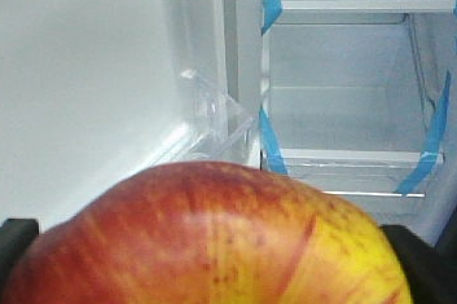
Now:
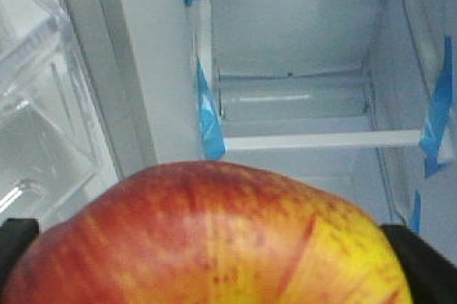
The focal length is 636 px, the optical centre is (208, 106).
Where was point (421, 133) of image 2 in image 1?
[455, 3]
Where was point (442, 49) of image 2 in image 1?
out of view
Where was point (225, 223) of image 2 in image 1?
moved
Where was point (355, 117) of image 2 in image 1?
[394, 22]
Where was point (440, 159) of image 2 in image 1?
out of view
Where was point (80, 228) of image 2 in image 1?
on the gripper
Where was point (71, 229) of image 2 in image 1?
on the gripper
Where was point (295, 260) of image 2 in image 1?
moved
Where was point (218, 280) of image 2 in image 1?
moved
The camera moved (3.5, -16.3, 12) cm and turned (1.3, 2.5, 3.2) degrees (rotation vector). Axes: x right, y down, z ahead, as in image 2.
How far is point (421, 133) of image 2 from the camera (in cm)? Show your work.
In image 1: (455, 3)
Lens distortion: small
Corrected for the turn = (455, 3) rotated by (-1.3, -2.5, -3.2) degrees = (417, 7)
Shift in y = 7 - 133 = -126 px
Pixels from centre = 7 - 106 = -99 px
Depth = (focal length × move down - pixels from centre × move ahead) / shift = (636 × (-16.3) - (-99) × 12) / (-126) = (-10366.8 - (-1188)) / (-126) = -9178.8 / (-126) = 72.8 cm
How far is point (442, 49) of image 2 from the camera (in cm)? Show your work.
In image 1: out of view, so can't triangulate
Depth by eye ≈ 73.4 cm
